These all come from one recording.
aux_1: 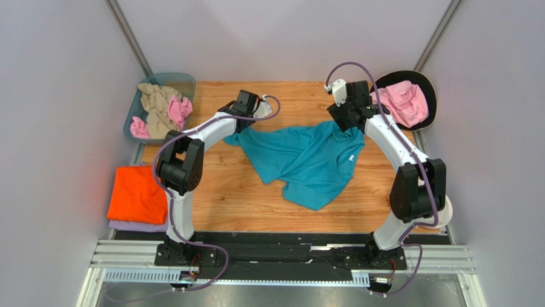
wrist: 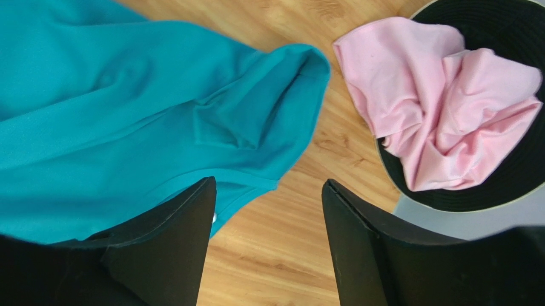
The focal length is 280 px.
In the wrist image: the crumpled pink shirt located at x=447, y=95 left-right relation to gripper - right
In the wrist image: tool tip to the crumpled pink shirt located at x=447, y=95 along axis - 7 inches
